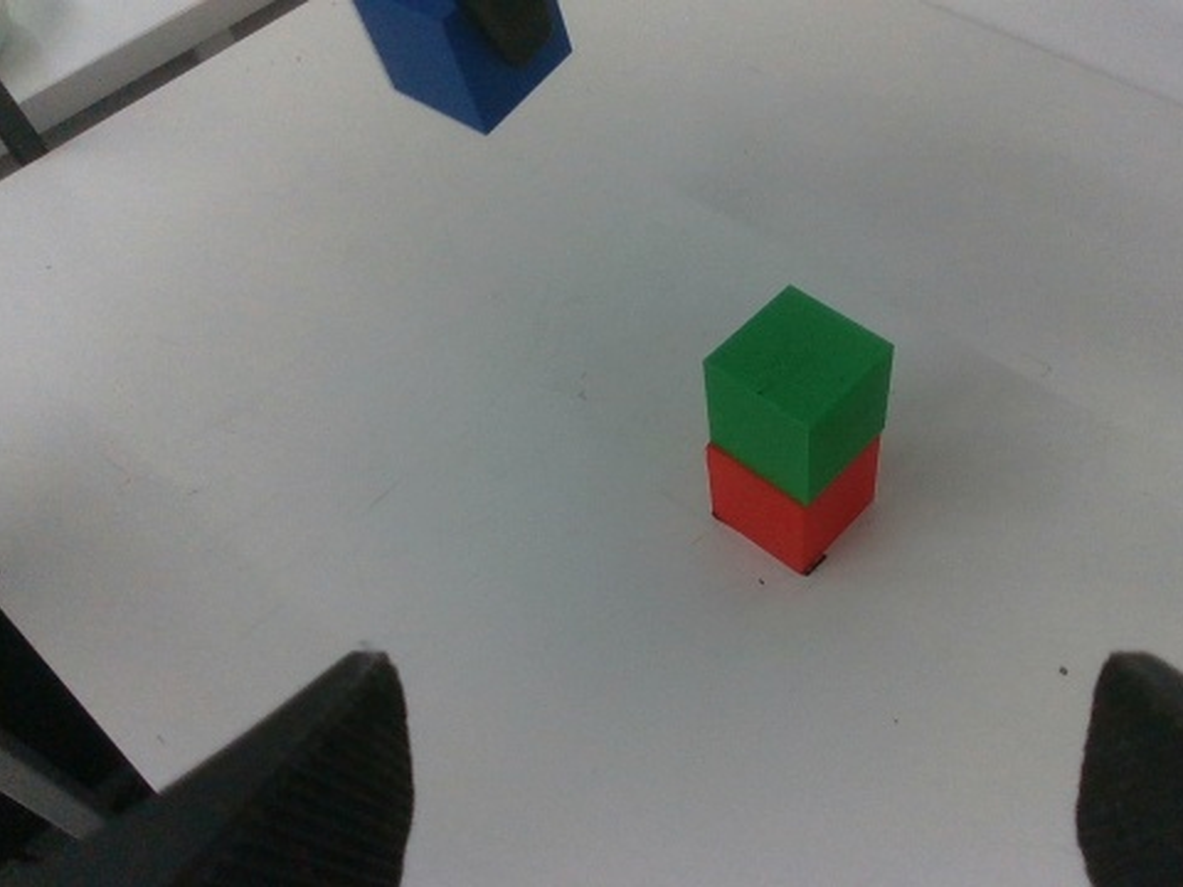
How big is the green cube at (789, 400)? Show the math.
Real size ≈ 6.8 cm
Opposite edges: (745, 465), (846, 319)
Size in pixels = √((846 - 745)² + (465 - 319)²) = 178 px
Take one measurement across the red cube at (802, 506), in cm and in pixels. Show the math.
Real size ≈ 6.6 cm
Opposite edges: (713, 510), (868, 504)
Size in pixels = √((868 - 713)² + (510 - 504)²) = 155 px
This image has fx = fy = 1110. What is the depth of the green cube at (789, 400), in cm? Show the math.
Distance = focal length × real size / size in pixels = 1110 × 6.8 / 178 = 42.4 cm
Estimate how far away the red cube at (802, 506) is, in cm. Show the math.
Distance = focal length × real size / size in pixels = 1110 × 6.6 / 155 = 47.3 cm
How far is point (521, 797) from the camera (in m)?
0.42
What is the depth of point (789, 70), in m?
0.66
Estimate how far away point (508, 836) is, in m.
0.41
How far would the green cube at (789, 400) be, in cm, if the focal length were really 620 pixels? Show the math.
Distance = focal length × real size / size in pixels = 620 × 6.8 / 178 = 23.7 cm
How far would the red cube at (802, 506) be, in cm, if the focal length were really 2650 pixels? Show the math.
Distance = focal length × real size / size in pixels = 2650 × 6.6 / 155 = 112.8 cm
